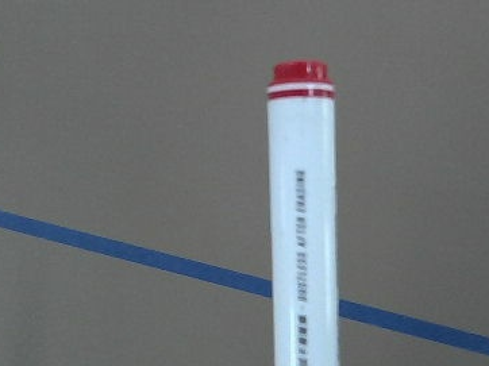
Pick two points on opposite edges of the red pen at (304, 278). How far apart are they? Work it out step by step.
Physical size ≈ 1.4 cm
Edges: (271, 279), (336, 278)
Size in pixels = √((336 - 271)² + (279 - 278)²) = 65 px
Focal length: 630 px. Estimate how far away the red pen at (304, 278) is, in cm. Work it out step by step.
Distance from the camera = focal length · physical size / size in pixels = 630 · 1.4 / 65 = 13.6 cm
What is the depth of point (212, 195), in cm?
36.8
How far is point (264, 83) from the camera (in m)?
0.363
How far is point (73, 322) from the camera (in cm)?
38.1
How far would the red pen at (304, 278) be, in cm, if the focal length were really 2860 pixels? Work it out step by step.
Distance from the camera = focal length · physical size / size in pixels = 2860 · 1.4 / 65 = 61.6 cm
